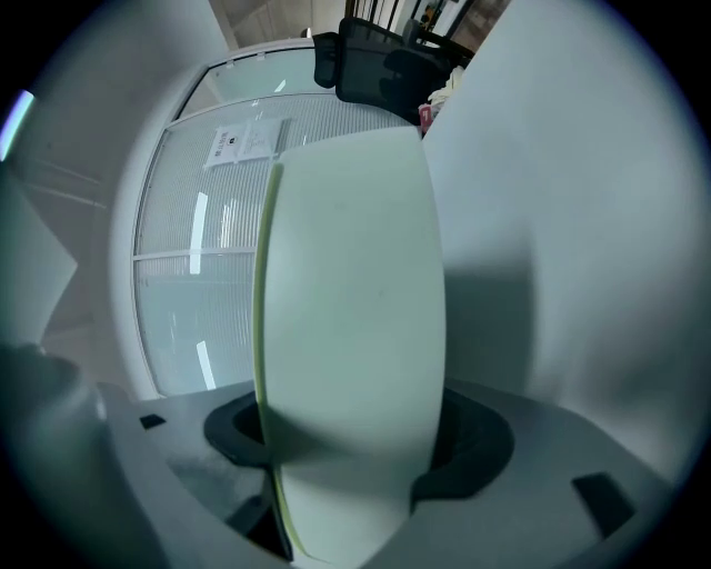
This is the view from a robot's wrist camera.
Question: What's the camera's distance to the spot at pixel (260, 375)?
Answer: 64mm.

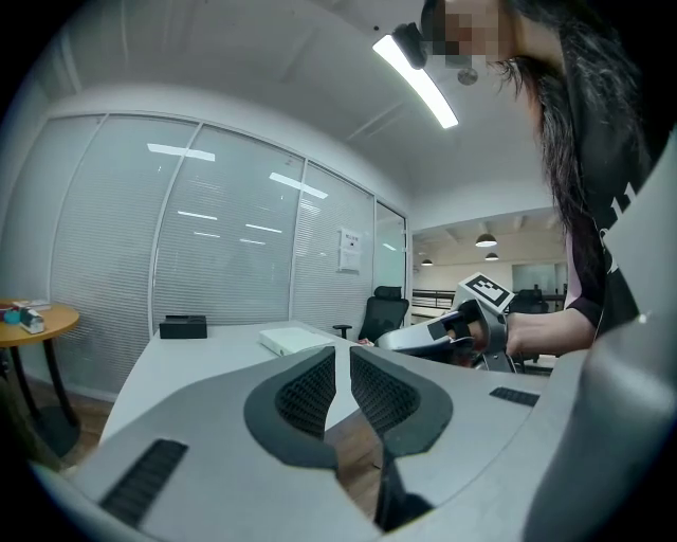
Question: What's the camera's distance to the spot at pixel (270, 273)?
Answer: 1214mm.

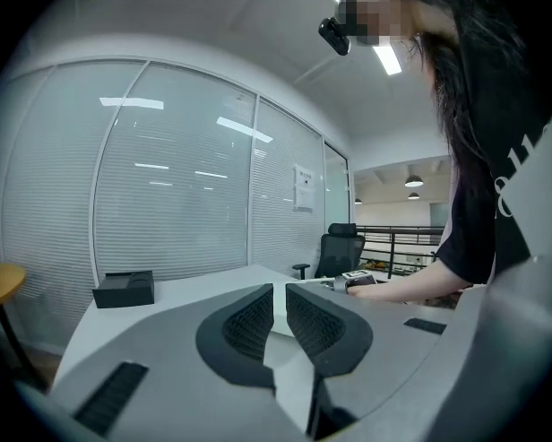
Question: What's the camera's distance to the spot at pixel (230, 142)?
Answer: 915mm.

